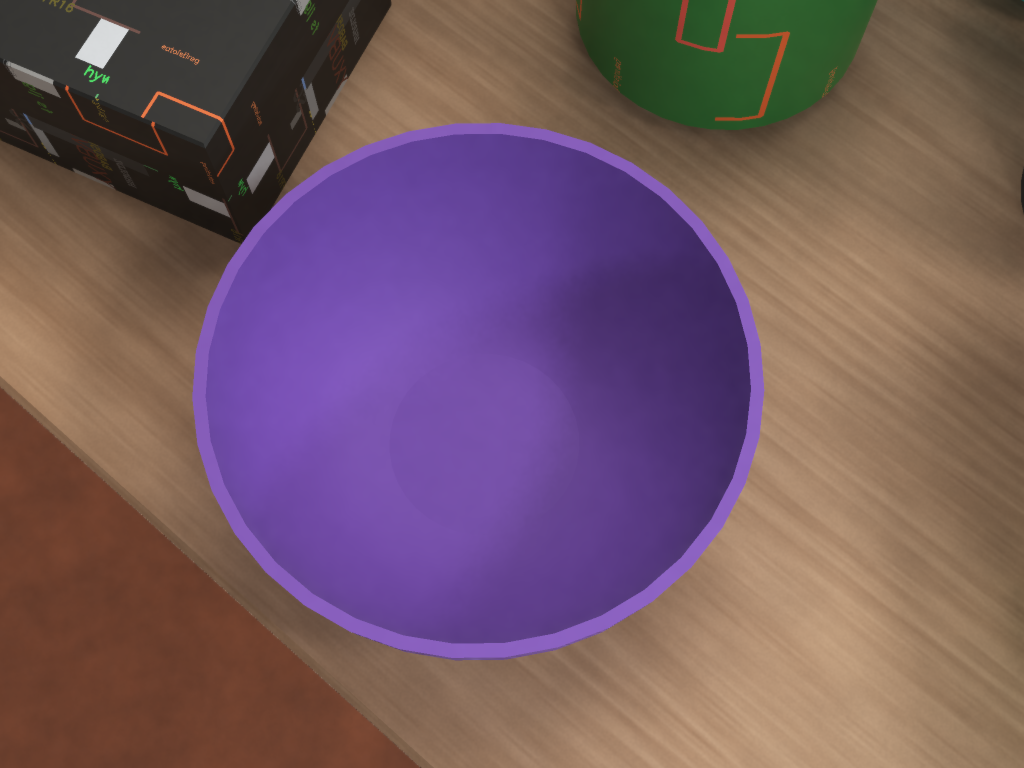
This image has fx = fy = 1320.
The bowl at pixel (478, 391) is how far from the camera? Give it in mm. A rough figure will do. Answer: around 356 millimeters
Depth of point (713, 52) from the viewer? Give it in mm. A rough figure will do. Answer: around 347 millimeters
In this picture, how far from the camera is point (753, 132)? Give it in mm. A rough figure will do. Answer: around 388 millimeters
Where along the depth axis is point (550, 652), counting from the camera? Give it in mm. A rough figure will do. Answer: around 336 millimeters
How far is point (519, 114) from where the picture was taken? Give it in mm. A rough figure will do. Answer: around 391 millimeters
If I drew a straight line from the bowl at pixel (478, 391) to point (713, 52), how long would it be? Give it in mm. A rough figure will do. Answer: around 109 millimeters
